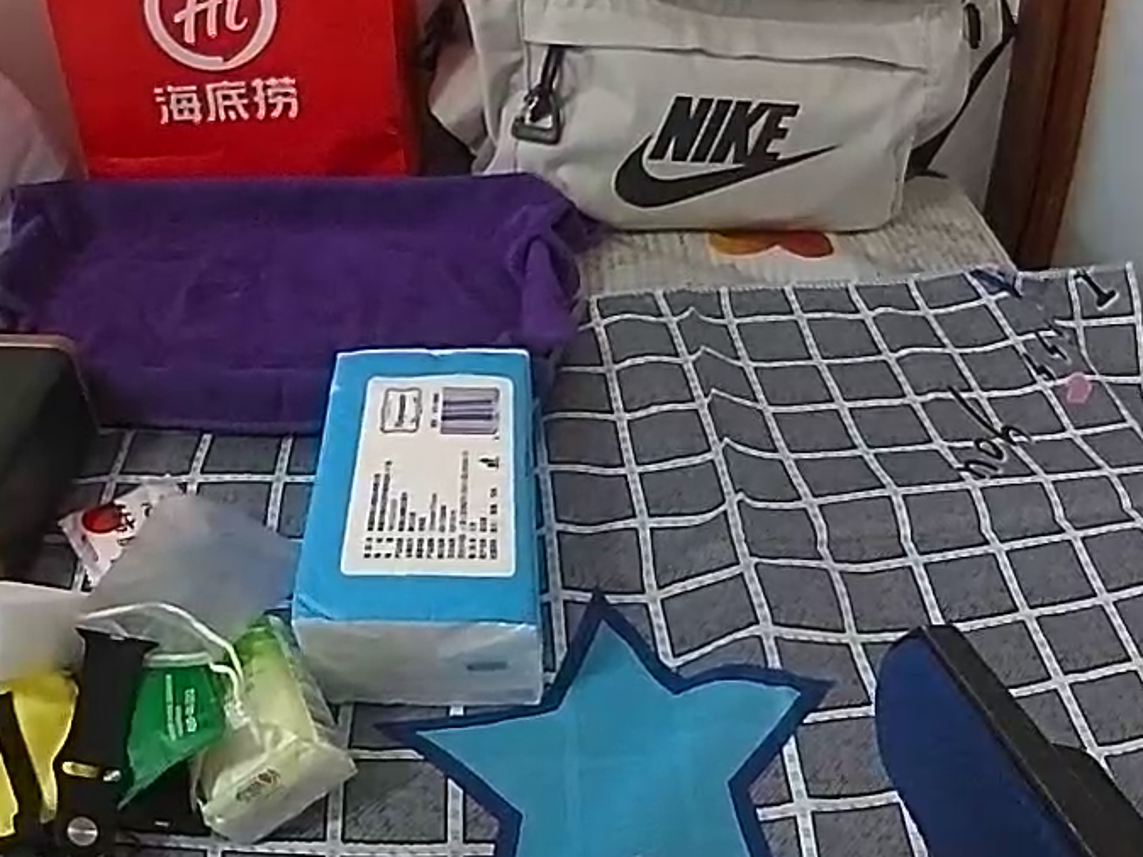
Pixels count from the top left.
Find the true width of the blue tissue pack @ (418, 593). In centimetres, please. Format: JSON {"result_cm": 8.9}
